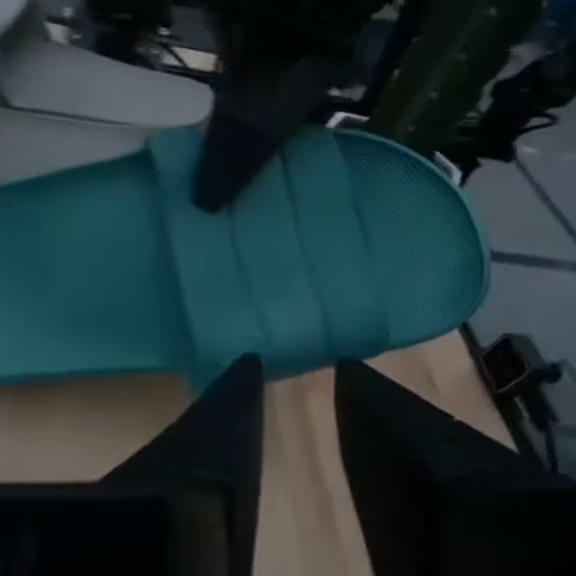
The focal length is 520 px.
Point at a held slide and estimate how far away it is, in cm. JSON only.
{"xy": [168, 263], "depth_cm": 20.3}
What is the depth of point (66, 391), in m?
0.387
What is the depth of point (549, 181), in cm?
290.5
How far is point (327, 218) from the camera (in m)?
0.196
